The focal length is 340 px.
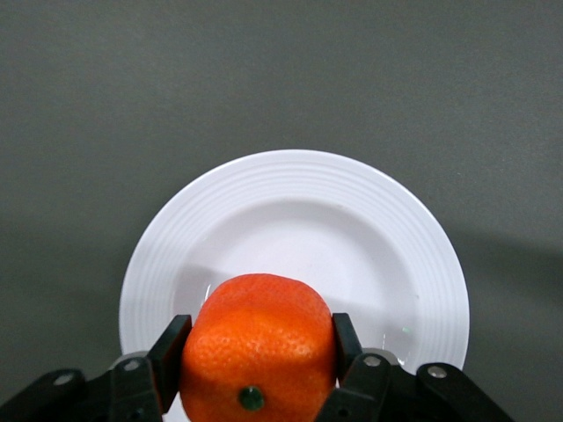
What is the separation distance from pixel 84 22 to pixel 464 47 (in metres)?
0.267

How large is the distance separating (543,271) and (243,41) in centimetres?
27.1

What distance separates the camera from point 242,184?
0.213 m

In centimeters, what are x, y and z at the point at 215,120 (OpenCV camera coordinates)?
(-4.9, -6.6, 24.1)

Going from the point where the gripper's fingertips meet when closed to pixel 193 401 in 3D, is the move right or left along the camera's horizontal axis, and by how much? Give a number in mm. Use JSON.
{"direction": "left", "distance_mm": 24}

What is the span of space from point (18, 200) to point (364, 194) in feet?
0.809

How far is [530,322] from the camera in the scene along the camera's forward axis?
0.815 feet

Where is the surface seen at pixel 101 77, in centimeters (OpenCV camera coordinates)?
(-13.0, -9.7, 24.0)

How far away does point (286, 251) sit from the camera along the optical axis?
0.784 feet

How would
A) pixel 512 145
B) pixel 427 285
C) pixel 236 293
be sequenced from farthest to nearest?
pixel 512 145
pixel 427 285
pixel 236 293

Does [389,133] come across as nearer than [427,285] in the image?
No

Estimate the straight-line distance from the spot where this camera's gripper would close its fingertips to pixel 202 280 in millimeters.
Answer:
84

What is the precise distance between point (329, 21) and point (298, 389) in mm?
229

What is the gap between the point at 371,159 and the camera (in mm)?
242

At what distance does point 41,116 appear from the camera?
0.796 ft

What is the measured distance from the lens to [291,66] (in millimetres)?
238

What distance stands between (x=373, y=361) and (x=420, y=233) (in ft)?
0.407

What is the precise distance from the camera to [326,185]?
0.214 meters

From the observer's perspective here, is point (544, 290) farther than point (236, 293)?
Yes

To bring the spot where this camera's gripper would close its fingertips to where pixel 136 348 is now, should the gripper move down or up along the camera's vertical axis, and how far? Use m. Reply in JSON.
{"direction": "down", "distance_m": 0.024}

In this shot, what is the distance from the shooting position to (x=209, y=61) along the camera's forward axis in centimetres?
23.8

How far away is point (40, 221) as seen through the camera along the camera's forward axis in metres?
0.248

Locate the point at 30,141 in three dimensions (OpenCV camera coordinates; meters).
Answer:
(-0.183, -0.053, 0.244)

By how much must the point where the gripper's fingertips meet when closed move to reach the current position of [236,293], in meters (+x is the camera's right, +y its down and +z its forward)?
(-0.011, -0.028, -0.014)

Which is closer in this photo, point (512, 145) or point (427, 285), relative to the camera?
point (427, 285)

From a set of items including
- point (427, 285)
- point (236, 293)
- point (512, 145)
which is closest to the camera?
point (236, 293)

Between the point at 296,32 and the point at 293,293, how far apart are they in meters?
0.183
